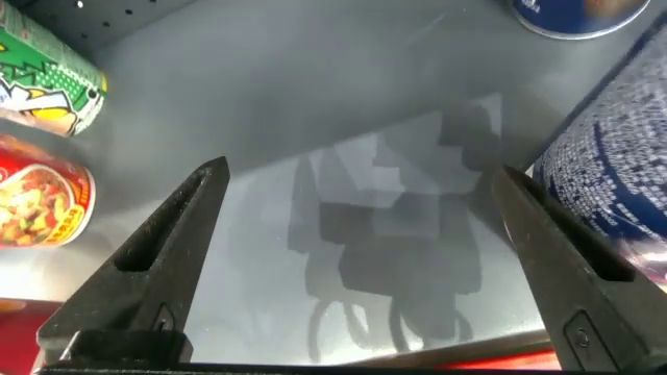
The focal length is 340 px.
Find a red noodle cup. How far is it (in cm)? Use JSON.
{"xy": [47, 185], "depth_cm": 22.5}
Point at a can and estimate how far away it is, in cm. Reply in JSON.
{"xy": [575, 20], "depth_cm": 17.2}
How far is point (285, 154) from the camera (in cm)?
21.5
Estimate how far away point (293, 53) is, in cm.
23.1
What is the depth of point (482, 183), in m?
0.177
